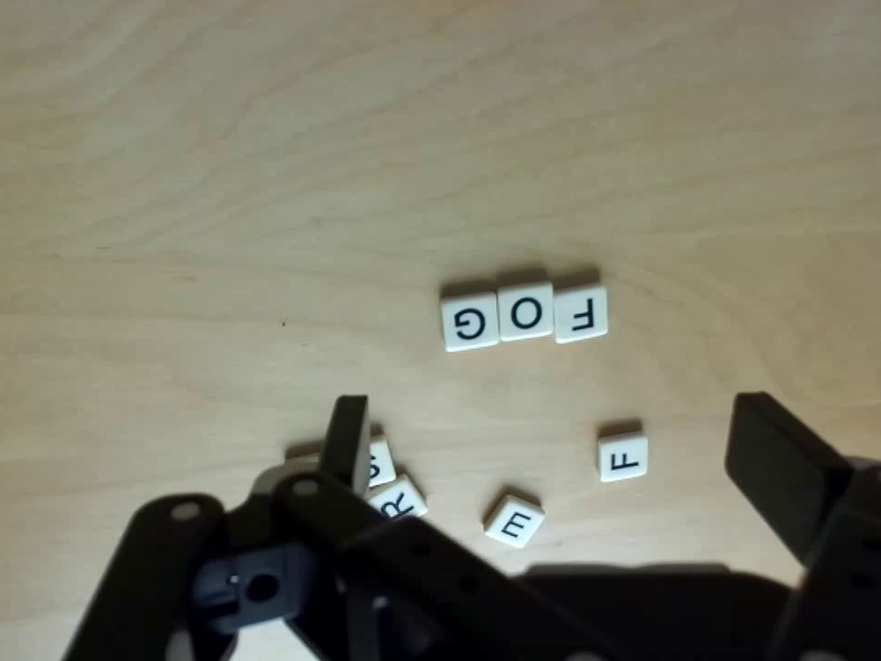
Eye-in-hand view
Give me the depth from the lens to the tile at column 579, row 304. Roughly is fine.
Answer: Its depth is about 23 cm.
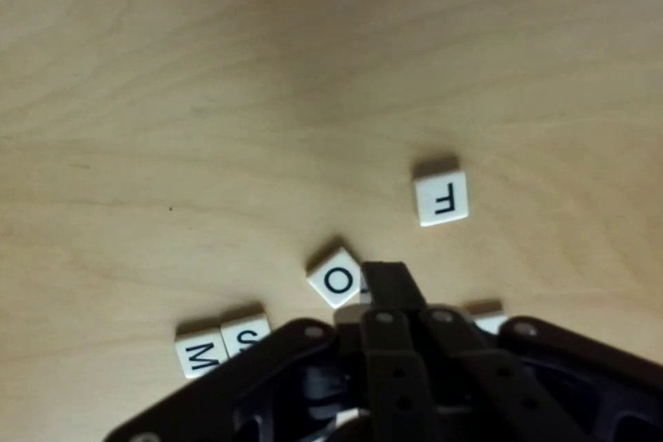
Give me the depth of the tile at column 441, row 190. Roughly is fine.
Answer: Its depth is about 19 cm.
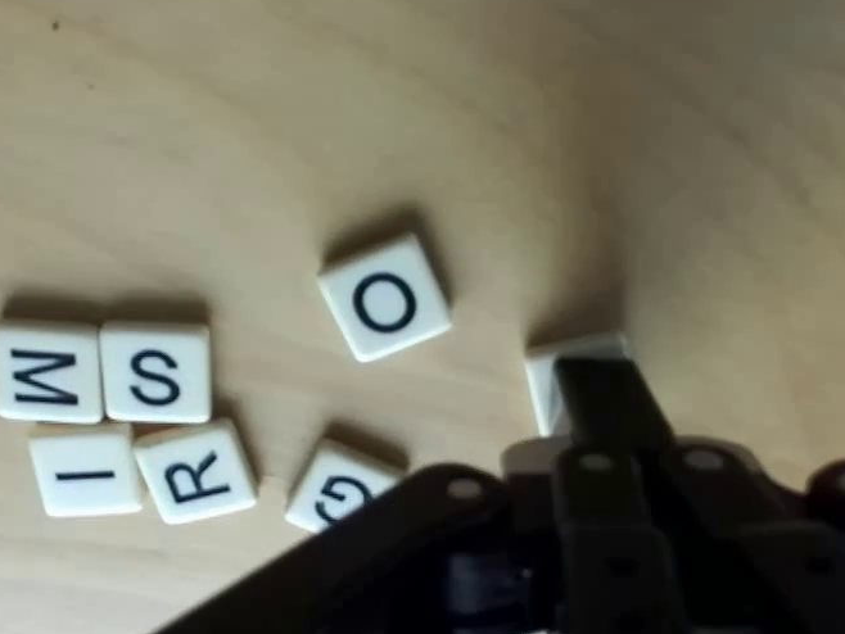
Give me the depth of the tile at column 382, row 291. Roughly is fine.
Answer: Its depth is about 16 cm.
